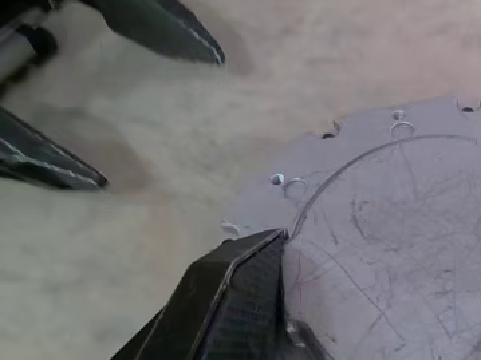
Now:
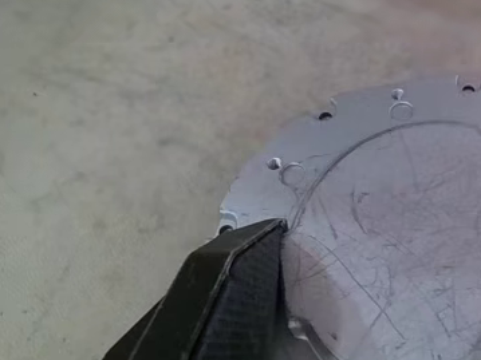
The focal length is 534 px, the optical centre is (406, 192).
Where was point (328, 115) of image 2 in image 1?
moved
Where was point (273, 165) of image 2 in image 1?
moved
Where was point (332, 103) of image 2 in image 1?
moved
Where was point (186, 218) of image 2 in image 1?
out of view
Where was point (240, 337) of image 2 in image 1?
on the gripper
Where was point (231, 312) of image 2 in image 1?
on the gripper
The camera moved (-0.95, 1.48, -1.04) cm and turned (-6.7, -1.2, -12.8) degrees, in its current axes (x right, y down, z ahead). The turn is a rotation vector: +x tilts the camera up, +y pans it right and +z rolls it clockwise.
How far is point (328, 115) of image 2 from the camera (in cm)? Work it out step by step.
In image 1: it moved, so can't triangulate
Estimated depth ≈ 12.0 cm
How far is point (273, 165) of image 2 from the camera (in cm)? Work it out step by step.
In image 1: it moved, so can't triangulate
Estimated depth ≈ 11.4 cm
